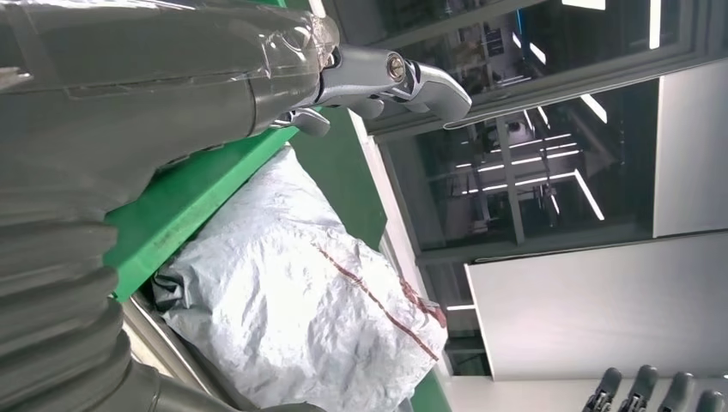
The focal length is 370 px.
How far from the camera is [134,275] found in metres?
0.193

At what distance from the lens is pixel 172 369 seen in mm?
238
